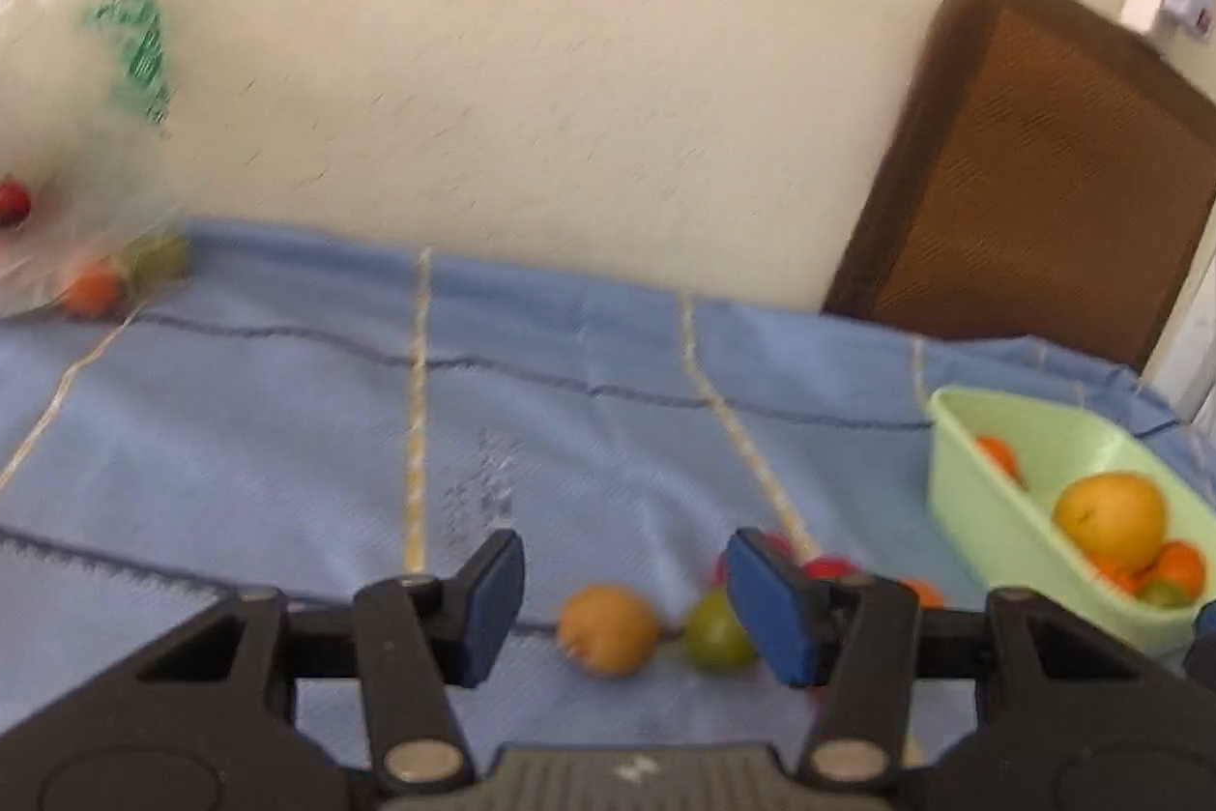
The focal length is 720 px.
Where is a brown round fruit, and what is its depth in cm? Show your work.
Pixel: (610, 627)
Edge pixels: (565, 604), (651, 656)
Apparent size = √((651 - 565)² + (656 - 604)²) = 100 px
Real size ≈ 2.9 cm
Distance = focal length × real size / apparent size = 720 × 2.9 / 100 = 20.9 cm
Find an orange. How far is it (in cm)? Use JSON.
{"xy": [1179, 562], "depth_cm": 28.0}
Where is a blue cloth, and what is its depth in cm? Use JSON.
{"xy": [229, 445], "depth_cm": 23.6}
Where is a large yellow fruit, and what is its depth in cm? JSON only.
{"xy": [1110, 514], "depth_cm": 27.7}
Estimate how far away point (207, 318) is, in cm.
30.6
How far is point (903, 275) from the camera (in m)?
0.456
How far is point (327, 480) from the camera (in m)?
0.237
